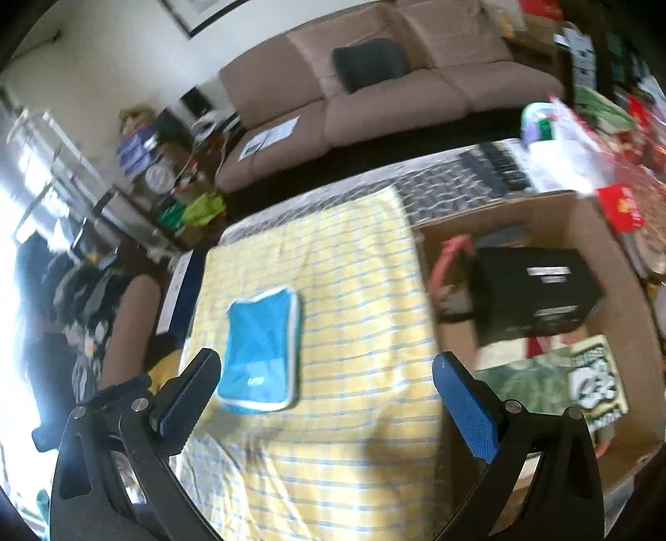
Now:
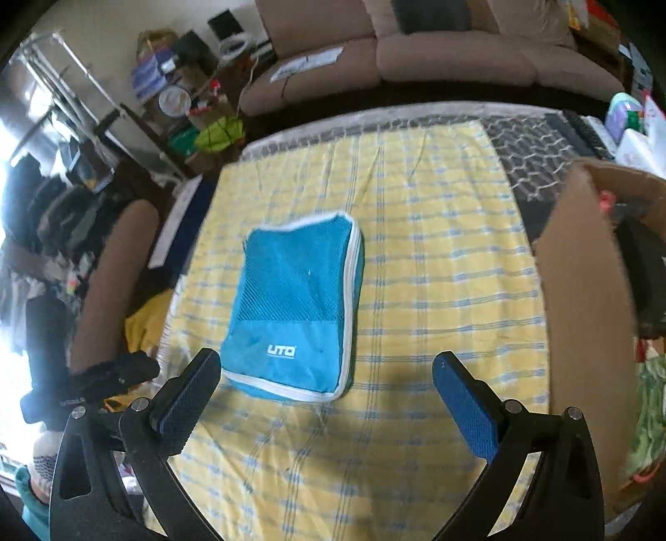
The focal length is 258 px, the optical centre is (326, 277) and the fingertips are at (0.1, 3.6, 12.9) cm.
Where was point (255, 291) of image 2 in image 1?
[237, 345]
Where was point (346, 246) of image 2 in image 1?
[288, 311]
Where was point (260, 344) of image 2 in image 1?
[242, 379]
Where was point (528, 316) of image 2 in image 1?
[418, 339]
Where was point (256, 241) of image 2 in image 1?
[235, 310]
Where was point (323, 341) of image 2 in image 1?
[277, 371]
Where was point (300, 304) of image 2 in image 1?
[265, 350]
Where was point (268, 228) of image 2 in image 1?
[242, 301]
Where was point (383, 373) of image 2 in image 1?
[317, 388]
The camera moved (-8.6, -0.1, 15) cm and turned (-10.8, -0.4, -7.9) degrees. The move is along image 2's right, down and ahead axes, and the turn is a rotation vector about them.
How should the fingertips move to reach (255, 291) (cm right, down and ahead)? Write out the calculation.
In image 1: (237, 345)
Lens distortion: too large to triangulate
Depth by eye ≈ 33.0 cm
Right of the camera ≈ -9.4 cm
Down from the camera ≈ 1.9 cm
From the fingertips = (right, down, depth) - fingertips = (-9.4, 1.9, 33.0) - (0.1, 3.6, 12.9) = (-9.5, -1.7, 20.1) cm
Between the fingers? no
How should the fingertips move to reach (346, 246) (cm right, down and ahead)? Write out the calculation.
In image 1: (288, 311)
Lens distortion: small
Without the rotation = (288, 311) rotated by (10.8, 0.4, 7.9) degrees = (289, 257)
Shift in x = 289 - 346 = -57 px
Pixels from centre = 289 - 326 = -37 px
Depth = (focal length × move right - pixels from centre × move ahead) / shift = (258 × (-8.6) - (-37) × 15) / (-57) = (-2218.8 - (-555)) / (-57) = -1663.8 / (-57) = 29.2 cm
Right of the camera = (x - centre x) × depth / focal length = (346 - 326) × 29.2 / 258 = 2.3 cm
Down from the camera = (y - centre y) × depth / focal length = (246 - 277) × 29.2 / 258 = -3.5 cm
From the fingertips = (right, down, depth) - fingertips = (2.3, -3.5, 29.2) - (0.1, 3.6, 12.9) = (2.2, -7.1, 16.3) cm
Between the fingers? no
